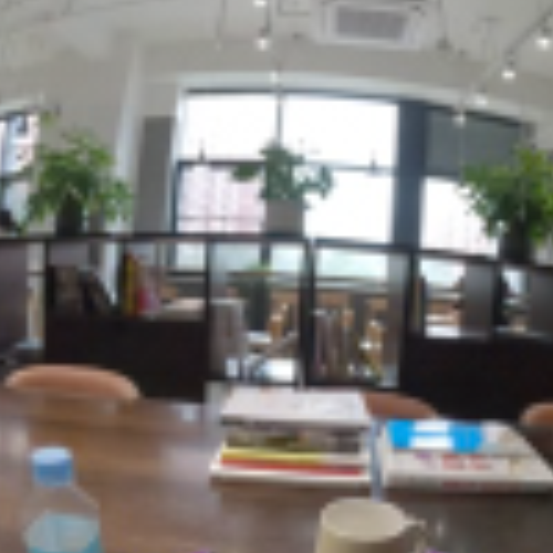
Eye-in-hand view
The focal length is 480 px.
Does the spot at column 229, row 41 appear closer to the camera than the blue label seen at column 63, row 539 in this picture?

No.

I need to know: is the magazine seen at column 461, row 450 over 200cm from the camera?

No.

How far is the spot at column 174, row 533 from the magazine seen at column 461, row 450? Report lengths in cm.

roughly 48.7cm

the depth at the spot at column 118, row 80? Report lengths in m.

Depth: 5.750m.

